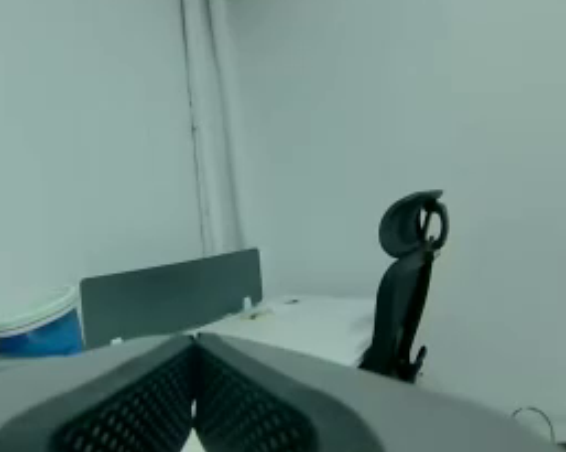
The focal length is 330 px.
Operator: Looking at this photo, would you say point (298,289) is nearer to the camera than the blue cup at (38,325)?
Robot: No
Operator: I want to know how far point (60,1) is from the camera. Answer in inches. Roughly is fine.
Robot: 34 in
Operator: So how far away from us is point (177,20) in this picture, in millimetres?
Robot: 1360 mm
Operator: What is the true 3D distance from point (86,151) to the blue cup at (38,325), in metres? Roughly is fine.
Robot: 0.96 m
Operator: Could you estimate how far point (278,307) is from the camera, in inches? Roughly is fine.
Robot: 56 in
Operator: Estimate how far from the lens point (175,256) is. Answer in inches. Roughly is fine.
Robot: 49 in
